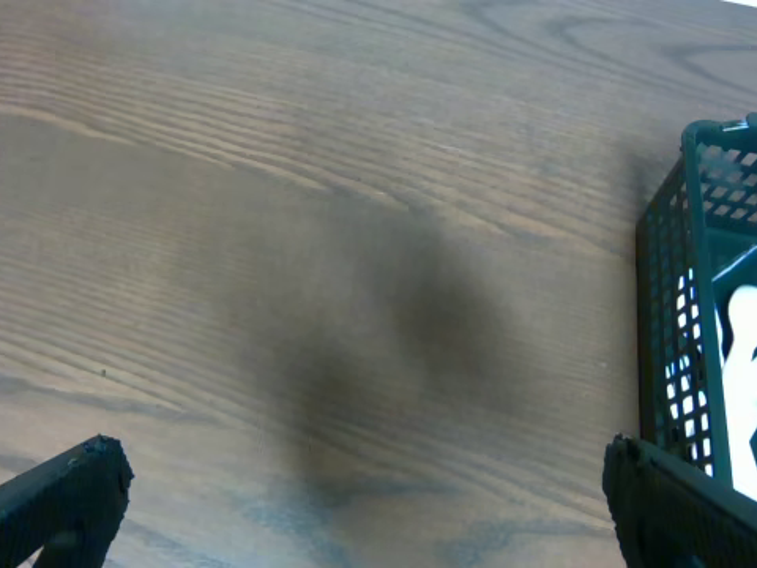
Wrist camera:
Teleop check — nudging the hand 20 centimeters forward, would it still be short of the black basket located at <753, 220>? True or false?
True.
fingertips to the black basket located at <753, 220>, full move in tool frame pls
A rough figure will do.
Right 28 centimeters, down 5 centimeters, forward 28 centimeters.
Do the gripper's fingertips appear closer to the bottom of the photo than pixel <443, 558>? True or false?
False.
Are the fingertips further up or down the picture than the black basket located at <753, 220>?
Down.
